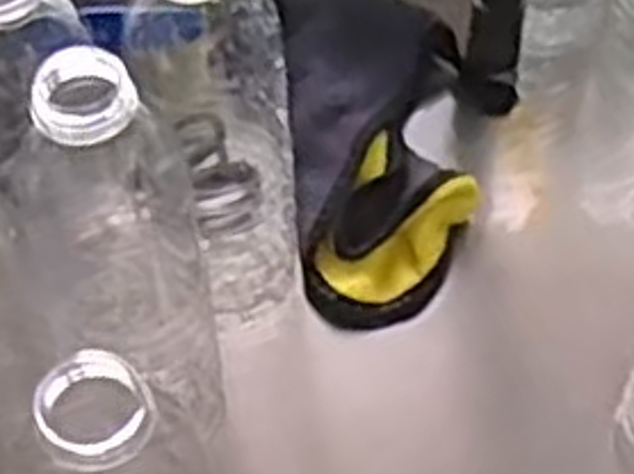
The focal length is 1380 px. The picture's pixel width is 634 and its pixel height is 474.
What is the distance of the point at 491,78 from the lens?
0.706m

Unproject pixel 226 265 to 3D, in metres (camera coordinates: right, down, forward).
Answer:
(-0.041, 0.013, 0.627)

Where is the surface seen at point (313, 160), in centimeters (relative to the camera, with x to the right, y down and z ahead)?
(-0.2, -3.6, 65.4)

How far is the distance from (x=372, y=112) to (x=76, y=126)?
0.851ft

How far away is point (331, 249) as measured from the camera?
0.637 meters

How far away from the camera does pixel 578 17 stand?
0.735 meters

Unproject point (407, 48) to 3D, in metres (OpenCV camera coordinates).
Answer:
(0.044, -0.093, 0.695)

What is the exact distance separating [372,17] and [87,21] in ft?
0.713

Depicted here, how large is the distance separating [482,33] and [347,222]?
0.426 feet

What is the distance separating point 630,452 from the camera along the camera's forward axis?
23.01 inches

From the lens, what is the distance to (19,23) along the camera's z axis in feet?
1.569

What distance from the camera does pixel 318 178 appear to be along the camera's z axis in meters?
0.651

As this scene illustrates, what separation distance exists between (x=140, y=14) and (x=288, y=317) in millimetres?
180

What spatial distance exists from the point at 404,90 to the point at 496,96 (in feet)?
0.169

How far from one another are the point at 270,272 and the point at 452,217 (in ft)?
0.291

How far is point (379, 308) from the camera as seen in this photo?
24.77 inches

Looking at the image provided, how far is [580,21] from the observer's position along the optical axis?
0.738 metres

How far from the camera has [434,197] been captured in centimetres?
64.3
